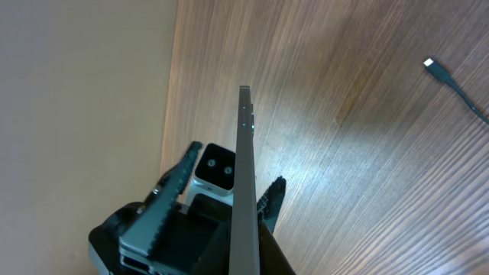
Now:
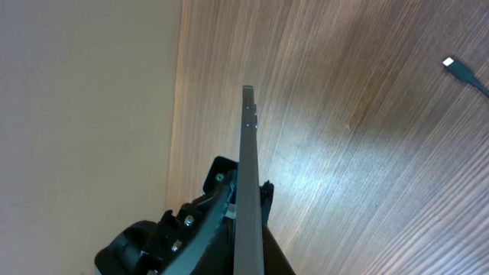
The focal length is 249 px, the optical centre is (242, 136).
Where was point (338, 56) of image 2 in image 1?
[328, 52]
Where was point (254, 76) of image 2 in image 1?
[248, 68]
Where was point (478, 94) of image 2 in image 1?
[454, 94]
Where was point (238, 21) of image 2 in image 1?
[233, 13]
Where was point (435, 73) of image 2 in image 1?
[417, 73]
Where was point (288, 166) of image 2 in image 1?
[277, 156]
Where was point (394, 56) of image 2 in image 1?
[380, 55]
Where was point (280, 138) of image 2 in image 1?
[270, 130]
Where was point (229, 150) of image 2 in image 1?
[221, 140]
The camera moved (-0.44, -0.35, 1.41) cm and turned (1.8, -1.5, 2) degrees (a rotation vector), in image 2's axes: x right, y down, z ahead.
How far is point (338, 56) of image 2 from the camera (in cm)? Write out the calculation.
Match in image 1: (328, 52)
Lens distortion: small
Without the rotation = (328, 52) rotated by (-1.8, 1.5, -2) degrees = (332, 57)
Shift in x = 332 - 338 = -6 px, too small to triangulate
Depth by eye ≈ 34.1 cm
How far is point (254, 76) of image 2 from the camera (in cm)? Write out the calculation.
Match in image 1: (248, 68)
Lens distortion: small
Without the rotation = (248, 68) rotated by (-1.8, 1.5, -2) degrees = (252, 76)
Shift in x = 252 - 254 = -2 px, too small to triangulate
Depth by eye ≈ 43.7 cm
